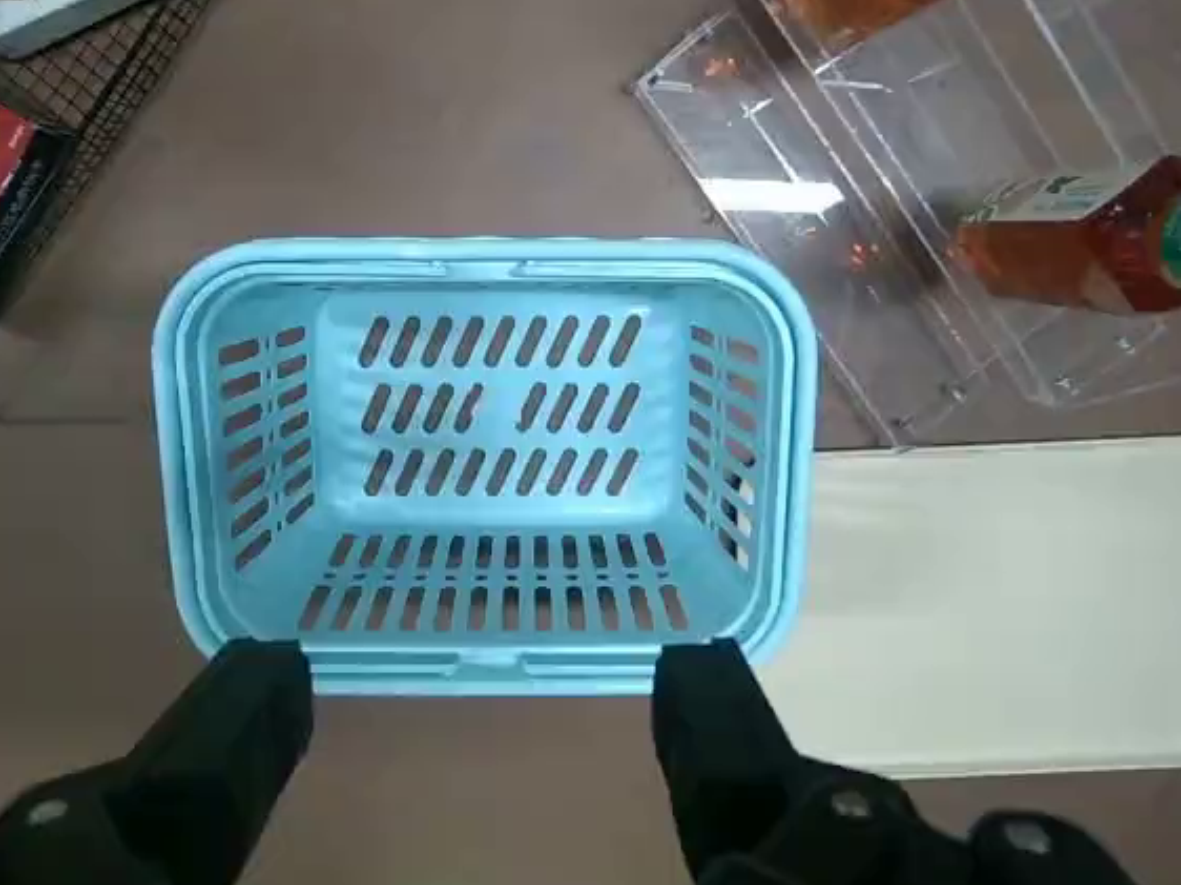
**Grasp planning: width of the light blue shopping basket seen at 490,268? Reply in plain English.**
The real width of the light blue shopping basket seen at 490,268 is roughly 0.321 m.

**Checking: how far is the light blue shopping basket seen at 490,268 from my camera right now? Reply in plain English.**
The camera sees the light blue shopping basket seen at 490,268 at a depth of 0.391 m.

